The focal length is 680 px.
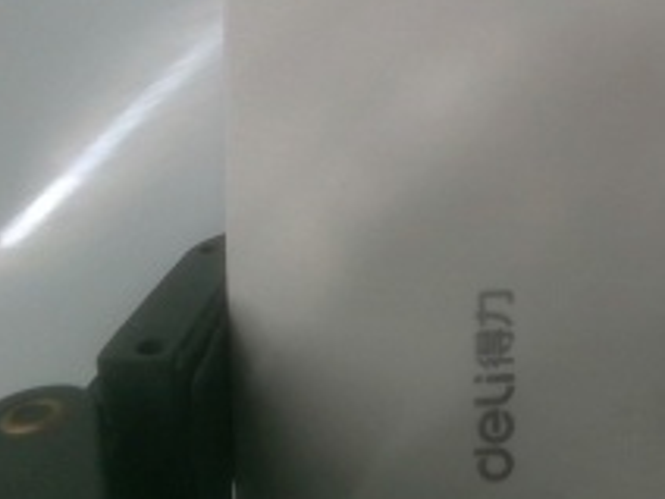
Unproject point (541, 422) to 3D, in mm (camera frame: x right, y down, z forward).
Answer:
(26, 22, 84)

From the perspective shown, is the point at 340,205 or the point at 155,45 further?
the point at 155,45

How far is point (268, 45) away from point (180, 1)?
12.3 centimetres

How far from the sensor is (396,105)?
8.4cm

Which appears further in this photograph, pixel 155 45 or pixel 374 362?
pixel 155 45

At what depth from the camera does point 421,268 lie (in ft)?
0.28

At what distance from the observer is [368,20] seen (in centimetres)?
8.4

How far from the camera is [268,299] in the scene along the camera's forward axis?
0.283ft

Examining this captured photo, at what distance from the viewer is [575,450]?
8.4cm

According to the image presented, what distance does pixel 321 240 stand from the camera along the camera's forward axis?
3.35 inches

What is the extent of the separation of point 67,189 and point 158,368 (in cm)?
14.8

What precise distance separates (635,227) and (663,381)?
0.02 meters

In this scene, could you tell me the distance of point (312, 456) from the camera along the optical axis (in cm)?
8.7

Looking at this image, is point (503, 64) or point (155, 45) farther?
point (155, 45)

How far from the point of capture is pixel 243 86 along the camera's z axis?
8.7 cm

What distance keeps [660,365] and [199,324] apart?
5.7cm

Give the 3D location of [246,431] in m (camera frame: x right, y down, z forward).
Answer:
(-0.011, 0.023, 0.088)

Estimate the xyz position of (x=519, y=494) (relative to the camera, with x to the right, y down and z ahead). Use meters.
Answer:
(0.024, 0.031, 0.084)

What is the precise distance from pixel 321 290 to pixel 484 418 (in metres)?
0.03

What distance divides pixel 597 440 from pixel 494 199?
0.03m

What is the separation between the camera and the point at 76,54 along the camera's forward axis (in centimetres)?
20.4
